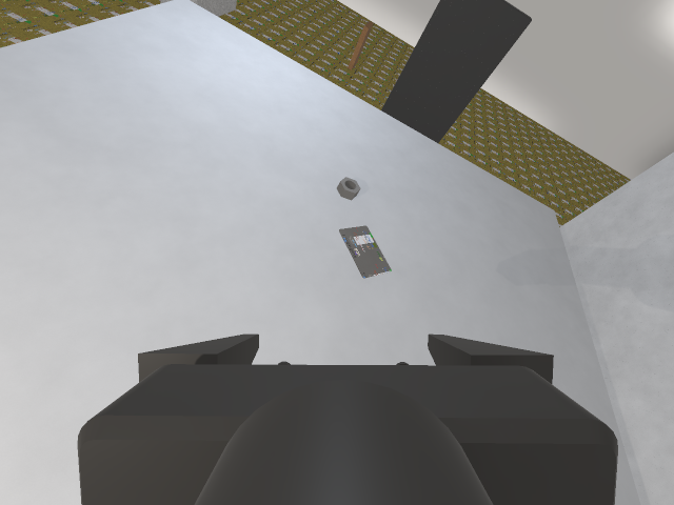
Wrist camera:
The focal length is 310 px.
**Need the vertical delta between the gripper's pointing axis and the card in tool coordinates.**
up: 18 mm

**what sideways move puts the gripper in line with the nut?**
right: 12 mm

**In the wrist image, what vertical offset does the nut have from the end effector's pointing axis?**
up: 127 mm

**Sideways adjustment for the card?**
right: 33 mm

